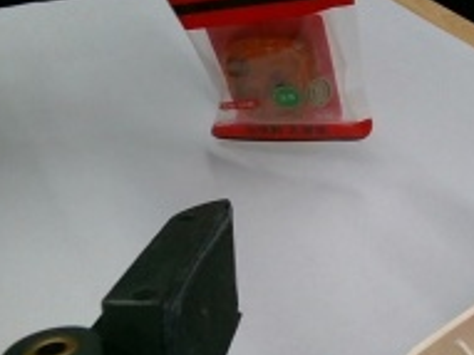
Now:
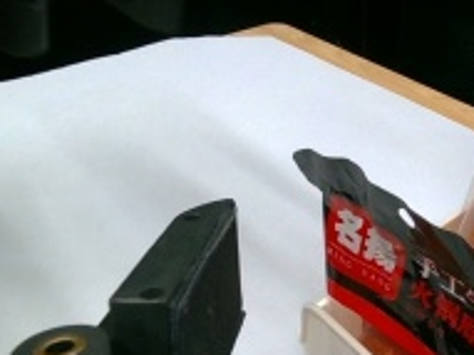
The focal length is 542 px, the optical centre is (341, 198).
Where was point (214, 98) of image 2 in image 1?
hidden
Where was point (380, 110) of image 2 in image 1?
[470, 75]
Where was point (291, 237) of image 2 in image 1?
[367, 228]
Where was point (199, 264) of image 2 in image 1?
on the gripper
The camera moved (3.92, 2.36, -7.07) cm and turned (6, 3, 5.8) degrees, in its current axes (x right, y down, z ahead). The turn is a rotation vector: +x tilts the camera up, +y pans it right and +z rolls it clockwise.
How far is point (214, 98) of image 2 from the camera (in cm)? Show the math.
Match in image 1: hidden, so can't triangulate
Estimated depth: about 57.5 cm
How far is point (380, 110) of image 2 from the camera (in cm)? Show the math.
Match in image 1: (470, 75)
Lens distortion: small
With the camera's turn undone = (470, 75) rotated by (-6, -3, -5.8) degrees = (428, 124)
Shift in x = 428 - 380 = 48 px
Pixels from centre = 428 - 341 = 87 px
Depth = (focal length * move right - pixels from centre * move ahead) / shift = (542 * 3.92 - 87 * (-7.07)) / 48 = (2124.64 - (-615.09)) / 48 = 2739.73 / 48 = 57.1 cm
